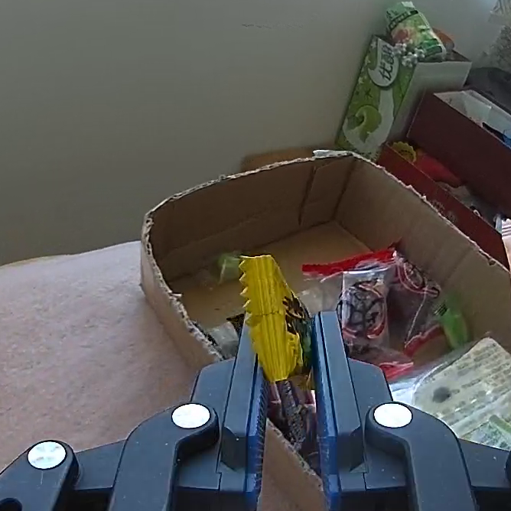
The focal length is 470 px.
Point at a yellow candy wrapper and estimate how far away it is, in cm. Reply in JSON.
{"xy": [276, 318], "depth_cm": 10.2}
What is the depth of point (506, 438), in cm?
19.6
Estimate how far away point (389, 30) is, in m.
0.818
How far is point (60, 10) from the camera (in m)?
0.500
